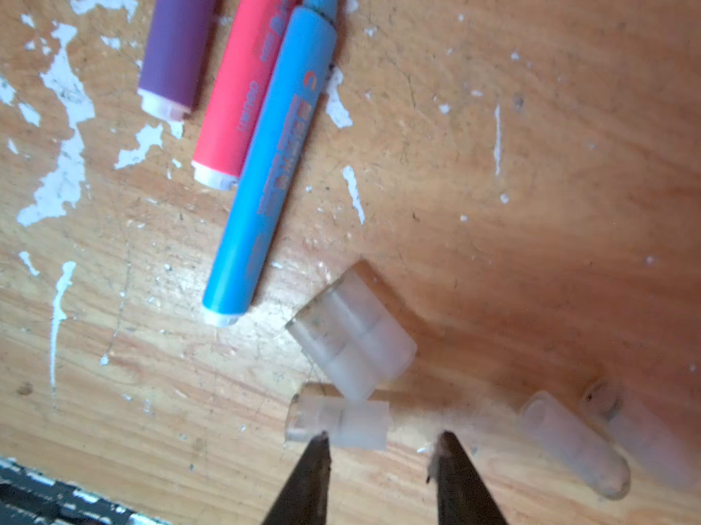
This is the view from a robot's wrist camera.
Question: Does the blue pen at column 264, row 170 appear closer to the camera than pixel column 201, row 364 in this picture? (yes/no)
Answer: yes

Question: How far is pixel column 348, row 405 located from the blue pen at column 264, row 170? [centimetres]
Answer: 8.1 centimetres

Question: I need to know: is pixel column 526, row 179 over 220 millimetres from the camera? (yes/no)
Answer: no

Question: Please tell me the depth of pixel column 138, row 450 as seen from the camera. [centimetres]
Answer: 15.2 centimetres

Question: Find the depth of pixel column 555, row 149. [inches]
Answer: 4.2 inches

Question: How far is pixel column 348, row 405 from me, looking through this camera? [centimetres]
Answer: 12.6 centimetres

